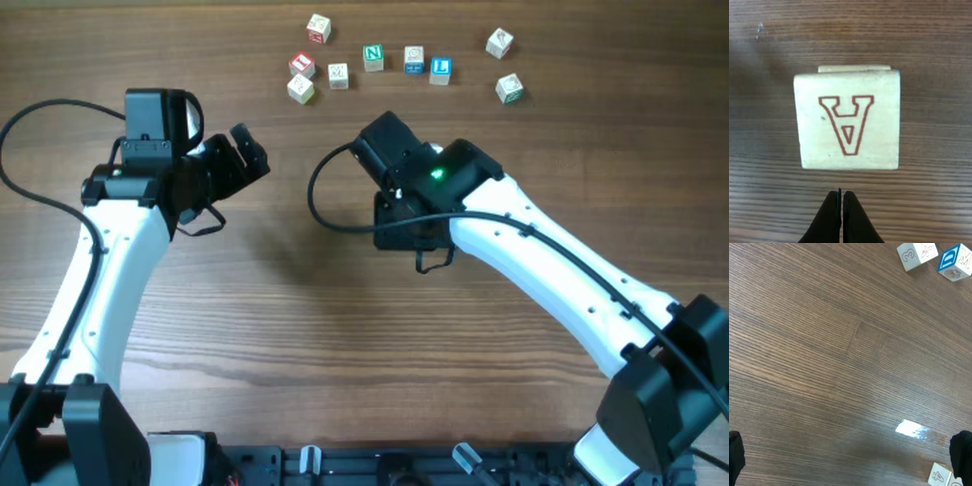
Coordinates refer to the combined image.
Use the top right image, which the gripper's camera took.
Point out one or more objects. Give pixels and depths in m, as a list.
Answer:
- tower (847,121): 0.065 m

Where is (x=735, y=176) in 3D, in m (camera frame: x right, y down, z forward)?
(-0.130, 0.062, 0.240)

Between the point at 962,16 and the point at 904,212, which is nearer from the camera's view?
the point at 962,16

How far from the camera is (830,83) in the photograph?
62 millimetres

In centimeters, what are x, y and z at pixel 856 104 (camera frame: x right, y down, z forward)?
(0.2, -0.5, 6.3)

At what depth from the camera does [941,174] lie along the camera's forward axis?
22.8cm

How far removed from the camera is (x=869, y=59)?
0.668 ft

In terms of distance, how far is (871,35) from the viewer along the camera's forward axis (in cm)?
19.8

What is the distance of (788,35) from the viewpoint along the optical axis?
0.201 m

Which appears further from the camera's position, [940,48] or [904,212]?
[904,212]

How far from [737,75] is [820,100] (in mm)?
186

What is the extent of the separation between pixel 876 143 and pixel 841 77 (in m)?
0.022

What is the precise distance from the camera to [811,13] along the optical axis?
196 mm

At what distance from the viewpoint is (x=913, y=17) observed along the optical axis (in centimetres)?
19.3

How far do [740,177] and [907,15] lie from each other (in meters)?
0.239

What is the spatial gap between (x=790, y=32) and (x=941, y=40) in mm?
137

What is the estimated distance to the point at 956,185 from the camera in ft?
0.757

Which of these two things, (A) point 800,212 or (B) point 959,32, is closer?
(B) point 959,32
